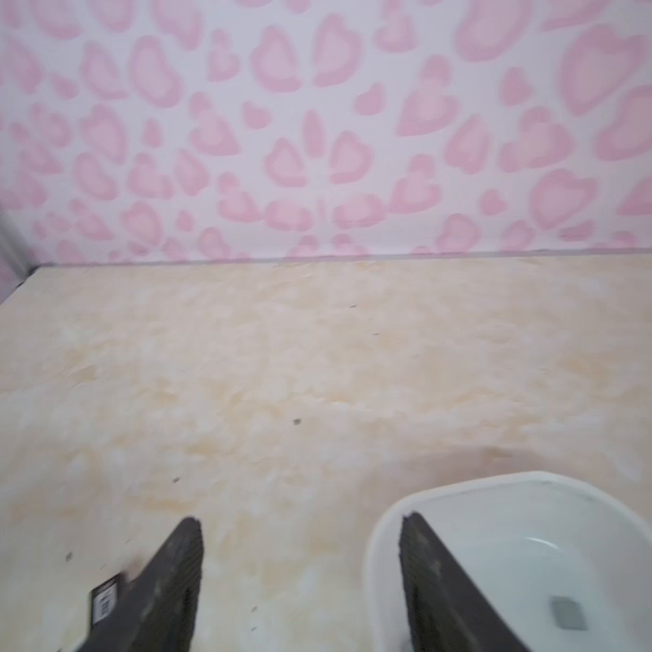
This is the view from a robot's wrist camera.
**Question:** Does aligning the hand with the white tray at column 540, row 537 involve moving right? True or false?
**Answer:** True

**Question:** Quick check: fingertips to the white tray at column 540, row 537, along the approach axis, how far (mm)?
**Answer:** 103 mm

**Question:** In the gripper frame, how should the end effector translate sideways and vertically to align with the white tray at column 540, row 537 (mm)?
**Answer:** 171 mm right, 153 mm down

